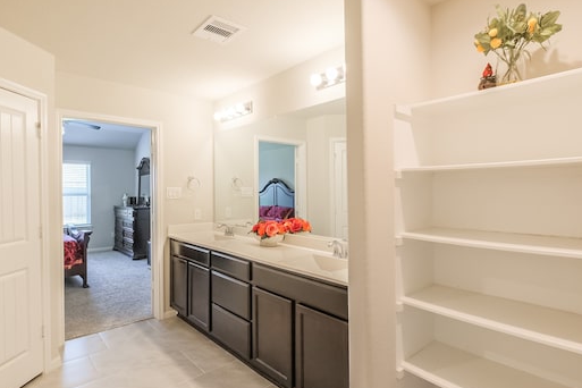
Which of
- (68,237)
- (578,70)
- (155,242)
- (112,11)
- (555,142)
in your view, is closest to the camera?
(578,70)

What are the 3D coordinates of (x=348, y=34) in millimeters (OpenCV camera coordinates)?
(289, -798, 1642)

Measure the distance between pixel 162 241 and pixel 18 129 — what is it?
170cm

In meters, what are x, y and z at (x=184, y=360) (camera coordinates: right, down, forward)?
(-0.89, 1.38, 2.71)

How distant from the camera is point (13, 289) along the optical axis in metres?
2.29

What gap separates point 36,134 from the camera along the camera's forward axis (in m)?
2.46

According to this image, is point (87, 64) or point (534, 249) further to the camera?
point (87, 64)

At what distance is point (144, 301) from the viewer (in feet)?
13.6

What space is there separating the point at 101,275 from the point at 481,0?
19.7 ft

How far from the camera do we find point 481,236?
5.37 feet

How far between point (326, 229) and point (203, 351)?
1.52 m

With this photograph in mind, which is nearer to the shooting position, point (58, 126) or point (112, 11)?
point (112, 11)

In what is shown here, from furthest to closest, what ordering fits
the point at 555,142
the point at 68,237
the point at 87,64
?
1. the point at 68,237
2. the point at 87,64
3. the point at 555,142

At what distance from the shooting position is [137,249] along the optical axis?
255 inches

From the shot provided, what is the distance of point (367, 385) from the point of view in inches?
62.6

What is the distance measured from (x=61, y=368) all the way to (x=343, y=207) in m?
2.57

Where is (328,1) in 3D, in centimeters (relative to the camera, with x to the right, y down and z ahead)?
(22, -113, 193)

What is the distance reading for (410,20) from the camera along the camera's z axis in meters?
1.84

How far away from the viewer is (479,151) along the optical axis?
1.79 metres

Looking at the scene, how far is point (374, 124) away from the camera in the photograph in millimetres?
1614

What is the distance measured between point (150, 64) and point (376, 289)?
2580mm

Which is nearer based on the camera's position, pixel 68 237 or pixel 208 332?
pixel 208 332

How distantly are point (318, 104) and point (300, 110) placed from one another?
22cm
